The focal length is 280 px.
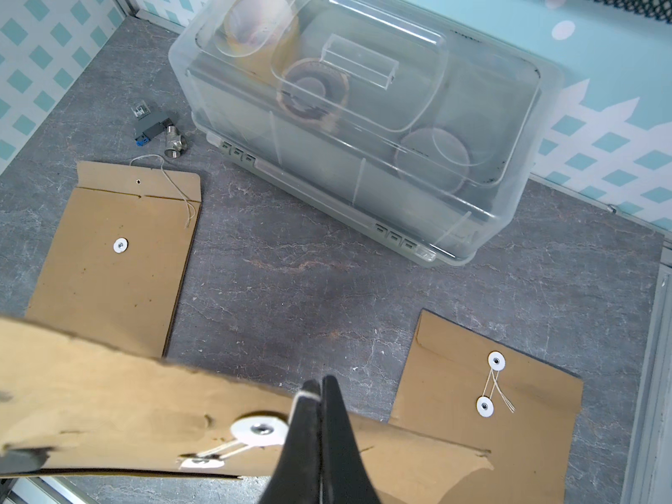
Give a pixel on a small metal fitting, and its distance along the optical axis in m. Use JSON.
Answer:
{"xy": [174, 145], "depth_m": 0.490}

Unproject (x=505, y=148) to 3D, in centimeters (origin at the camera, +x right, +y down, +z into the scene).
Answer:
(16.4, -9.4, 28.2)

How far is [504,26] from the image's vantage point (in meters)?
0.362

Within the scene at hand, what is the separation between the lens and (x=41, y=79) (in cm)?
52.1

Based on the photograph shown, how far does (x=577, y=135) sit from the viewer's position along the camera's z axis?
1.462 ft

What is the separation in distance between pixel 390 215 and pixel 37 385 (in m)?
0.323

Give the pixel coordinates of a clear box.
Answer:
[489,210]

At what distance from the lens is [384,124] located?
29.1 cm

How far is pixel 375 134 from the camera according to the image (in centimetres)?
28.8

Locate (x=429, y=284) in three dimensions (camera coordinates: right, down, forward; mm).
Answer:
(150, 48, 467)

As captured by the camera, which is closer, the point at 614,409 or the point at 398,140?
the point at 398,140

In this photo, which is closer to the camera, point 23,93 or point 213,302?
point 213,302

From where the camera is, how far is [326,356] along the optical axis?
43.5cm

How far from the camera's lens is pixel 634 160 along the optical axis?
0.442 m

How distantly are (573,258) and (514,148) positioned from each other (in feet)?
1.025

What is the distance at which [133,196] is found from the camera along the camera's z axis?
0.478 m

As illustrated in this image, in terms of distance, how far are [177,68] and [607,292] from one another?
2.255ft

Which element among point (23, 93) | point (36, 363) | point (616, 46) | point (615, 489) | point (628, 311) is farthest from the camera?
point (23, 93)

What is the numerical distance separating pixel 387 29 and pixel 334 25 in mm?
60
